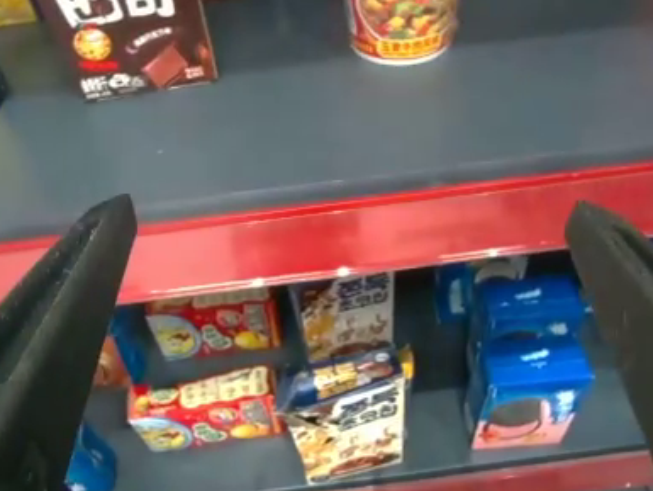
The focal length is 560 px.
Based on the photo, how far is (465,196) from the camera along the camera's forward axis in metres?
0.267

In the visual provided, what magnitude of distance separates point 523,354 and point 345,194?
1.059 ft

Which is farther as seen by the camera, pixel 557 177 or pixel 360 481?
pixel 360 481

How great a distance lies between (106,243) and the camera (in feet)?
0.355

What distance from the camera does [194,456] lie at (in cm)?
57.1

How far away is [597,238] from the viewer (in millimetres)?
113

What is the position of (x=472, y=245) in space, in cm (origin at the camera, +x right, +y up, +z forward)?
(7.4, 0.0, 28.4)

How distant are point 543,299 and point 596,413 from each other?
153mm

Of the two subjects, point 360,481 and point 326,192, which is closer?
point 326,192

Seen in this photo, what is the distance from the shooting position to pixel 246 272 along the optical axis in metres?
0.280

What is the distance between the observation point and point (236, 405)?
537 mm

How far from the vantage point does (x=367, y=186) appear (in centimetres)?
26.8

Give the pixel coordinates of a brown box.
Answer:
(112, 12)

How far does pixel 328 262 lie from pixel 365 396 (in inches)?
8.97

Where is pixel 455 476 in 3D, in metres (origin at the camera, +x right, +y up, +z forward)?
(0.130, -0.234, 0.564)

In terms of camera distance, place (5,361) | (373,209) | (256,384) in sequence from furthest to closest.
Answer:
1. (256,384)
2. (373,209)
3. (5,361)

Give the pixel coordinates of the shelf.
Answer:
(445,123)

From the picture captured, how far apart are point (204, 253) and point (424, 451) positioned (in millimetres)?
403

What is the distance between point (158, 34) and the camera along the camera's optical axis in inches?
12.61
